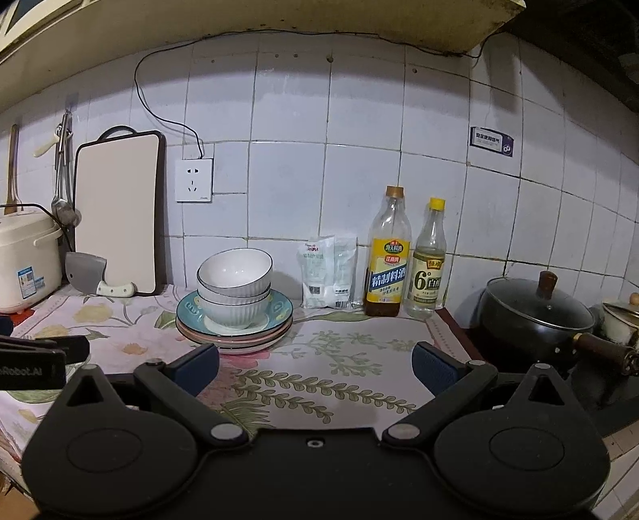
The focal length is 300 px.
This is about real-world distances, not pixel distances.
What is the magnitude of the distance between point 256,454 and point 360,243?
59.1 cm

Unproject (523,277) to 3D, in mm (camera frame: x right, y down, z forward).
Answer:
(521, 36, 639)

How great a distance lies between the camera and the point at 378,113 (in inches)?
21.59

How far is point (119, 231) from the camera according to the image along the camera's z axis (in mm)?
574

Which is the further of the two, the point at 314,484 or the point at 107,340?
the point at 107,340

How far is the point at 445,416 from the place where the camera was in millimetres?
60

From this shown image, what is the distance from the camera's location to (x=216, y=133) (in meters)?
0.561

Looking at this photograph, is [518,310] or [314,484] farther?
[518,310]

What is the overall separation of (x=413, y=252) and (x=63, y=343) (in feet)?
1.927

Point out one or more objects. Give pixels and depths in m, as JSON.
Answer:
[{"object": "lidded black pot", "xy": [539, 313], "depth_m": 0.399}, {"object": "cooking wine bottle", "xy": [388, 256], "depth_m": 0.567}]

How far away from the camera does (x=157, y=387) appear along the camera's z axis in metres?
0.070

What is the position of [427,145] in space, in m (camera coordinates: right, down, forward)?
(0.225, -0.239, 0.565)

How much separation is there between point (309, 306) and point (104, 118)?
0.680 m

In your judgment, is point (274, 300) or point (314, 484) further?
point (274, 300)

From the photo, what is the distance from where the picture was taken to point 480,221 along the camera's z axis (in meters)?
0.607

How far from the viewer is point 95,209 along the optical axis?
56.5cm

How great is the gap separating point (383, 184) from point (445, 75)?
29.4cm

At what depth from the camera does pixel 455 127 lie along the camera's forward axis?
55.0 cm
